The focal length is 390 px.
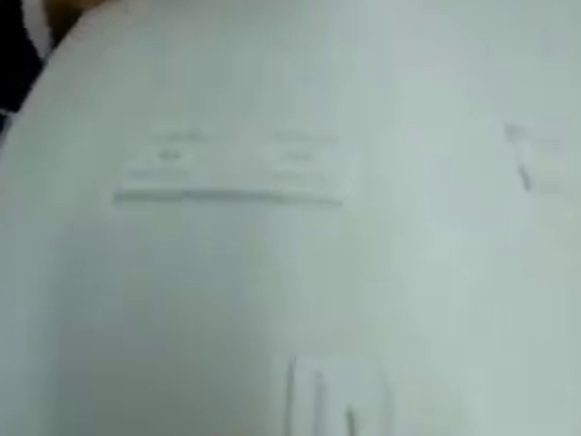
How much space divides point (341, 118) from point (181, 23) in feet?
0.47

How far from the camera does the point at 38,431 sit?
0.396ft

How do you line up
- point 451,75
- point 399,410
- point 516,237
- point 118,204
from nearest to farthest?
point 399,410 < point 516,237 < point 118,204 < point 451,75

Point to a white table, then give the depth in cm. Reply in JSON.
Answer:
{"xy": [444, 54], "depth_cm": 20.0}

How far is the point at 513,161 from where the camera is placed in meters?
0.16

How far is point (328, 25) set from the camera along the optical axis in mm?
217

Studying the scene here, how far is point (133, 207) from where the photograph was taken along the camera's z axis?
0.16 metres

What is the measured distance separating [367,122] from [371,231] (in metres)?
0.06

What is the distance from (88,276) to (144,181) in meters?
0.05

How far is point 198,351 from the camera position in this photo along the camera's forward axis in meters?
0.13

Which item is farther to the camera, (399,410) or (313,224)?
(313,224)

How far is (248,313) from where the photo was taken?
0.446ft

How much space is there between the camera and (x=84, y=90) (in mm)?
212

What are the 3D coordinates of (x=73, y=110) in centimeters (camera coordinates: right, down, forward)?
(-12.9, -7.2, 20.4)

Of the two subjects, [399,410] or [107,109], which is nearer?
[399,410]

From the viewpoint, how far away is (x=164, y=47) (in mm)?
221

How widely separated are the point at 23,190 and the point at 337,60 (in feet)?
0.59

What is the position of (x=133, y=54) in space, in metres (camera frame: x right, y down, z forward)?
(-0.101, -0.109, 0.222)
